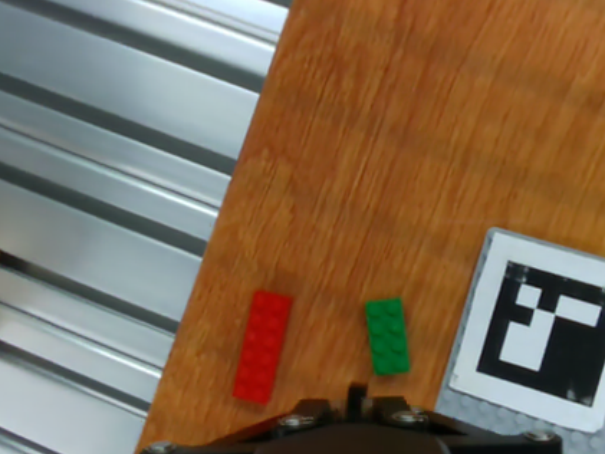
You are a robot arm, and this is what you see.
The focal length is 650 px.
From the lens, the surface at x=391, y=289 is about 286 mm away.
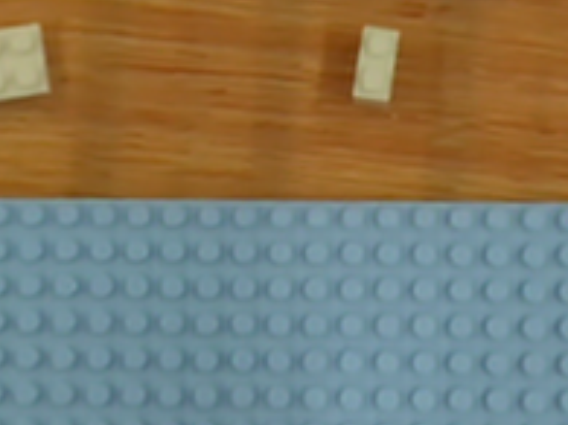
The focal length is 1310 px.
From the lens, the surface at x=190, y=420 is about 294 mm away.
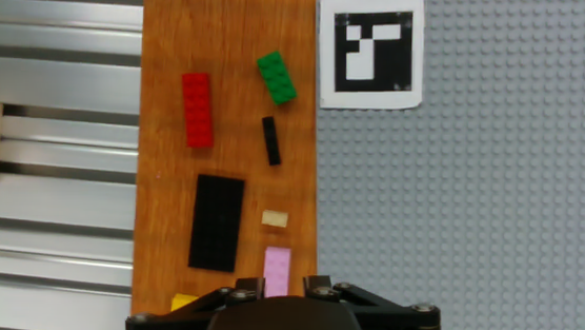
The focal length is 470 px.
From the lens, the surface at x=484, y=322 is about 321 mm away.
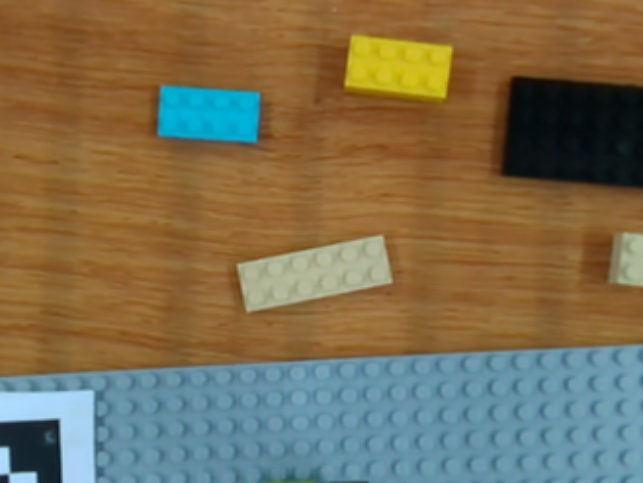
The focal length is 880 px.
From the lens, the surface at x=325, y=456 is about 283 mm away.
